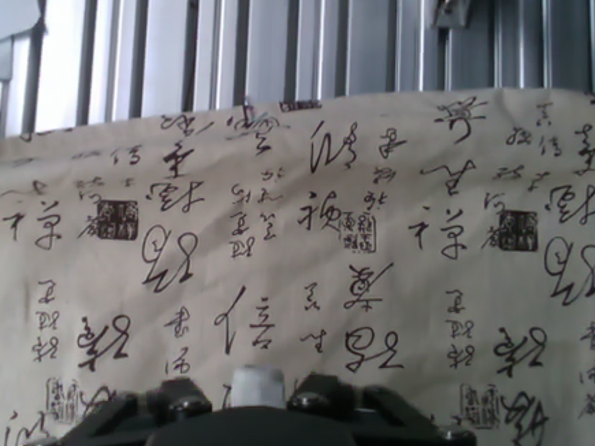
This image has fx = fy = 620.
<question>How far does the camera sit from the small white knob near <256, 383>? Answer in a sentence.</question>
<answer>The distance between the lens and the small white knob near <256, 383> is 28.6 centimetres.</answer>
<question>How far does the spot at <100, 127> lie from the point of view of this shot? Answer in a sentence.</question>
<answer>The estimated depth of the spot at <100, 127> from the camera is 45.5 centimetres.</answer>
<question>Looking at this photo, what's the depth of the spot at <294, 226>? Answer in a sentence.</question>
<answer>Relative to the camera, the spot at <294, 226> sits at a depth of 46.2 centimetres.</answer>
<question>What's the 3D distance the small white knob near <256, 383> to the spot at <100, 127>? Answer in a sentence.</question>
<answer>A string stretched from the small white knob near <256, 383> to the spot at <100, 127> would measure 25.8 centimetres.</answer>
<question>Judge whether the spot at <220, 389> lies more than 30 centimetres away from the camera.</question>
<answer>Yes.</answer>
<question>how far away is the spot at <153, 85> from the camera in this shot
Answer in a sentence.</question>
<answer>The z-distance from the camera to the spot at <153, 85> is 47.0 centimetres.</answer>
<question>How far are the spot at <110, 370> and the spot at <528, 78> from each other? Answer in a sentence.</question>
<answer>In the real scene, the spot at <110, 370> and the spot at <528, 78> are separated by 38.7 centimetres, point to point.</answer>
